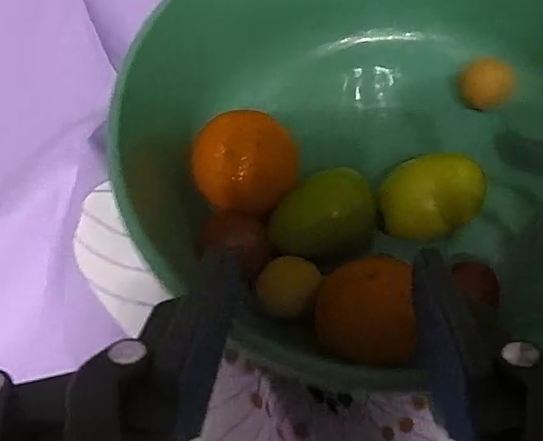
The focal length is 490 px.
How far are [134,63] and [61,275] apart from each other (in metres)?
0.10

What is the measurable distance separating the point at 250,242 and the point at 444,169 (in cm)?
8.0

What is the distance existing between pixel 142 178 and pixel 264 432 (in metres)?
0.10

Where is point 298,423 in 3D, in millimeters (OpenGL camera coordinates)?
(7, -65, -147)

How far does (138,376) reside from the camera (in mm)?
79

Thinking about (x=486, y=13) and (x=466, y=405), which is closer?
(x=466, y=405)

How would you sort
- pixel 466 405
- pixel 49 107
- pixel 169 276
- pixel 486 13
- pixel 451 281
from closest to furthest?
pixel 466 405 < pixel 451 281 < pixel 169 276 < pixel 486 13 < pixel 49 107

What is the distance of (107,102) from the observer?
0.754 ft

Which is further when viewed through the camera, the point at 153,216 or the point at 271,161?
the point at 271,161

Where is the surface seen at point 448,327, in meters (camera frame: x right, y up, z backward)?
(0.033, -0.021, -0.088)

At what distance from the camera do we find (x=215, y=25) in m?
0.20

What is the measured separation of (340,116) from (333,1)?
58 mm

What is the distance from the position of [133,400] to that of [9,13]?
33.7cm

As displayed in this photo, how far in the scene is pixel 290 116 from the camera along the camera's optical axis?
227mm

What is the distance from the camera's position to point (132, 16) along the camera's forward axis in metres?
0.27

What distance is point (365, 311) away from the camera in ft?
0.52

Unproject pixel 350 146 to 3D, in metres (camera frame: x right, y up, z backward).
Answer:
(0.036, 0.034, -0.221)

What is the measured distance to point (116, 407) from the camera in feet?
0.23

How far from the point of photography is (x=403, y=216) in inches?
7.11

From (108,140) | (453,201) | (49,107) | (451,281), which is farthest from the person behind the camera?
(49,107)

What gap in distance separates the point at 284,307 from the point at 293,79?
114mm

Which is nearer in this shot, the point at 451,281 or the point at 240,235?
the point at 451,281

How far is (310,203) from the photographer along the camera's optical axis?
0.606 ft
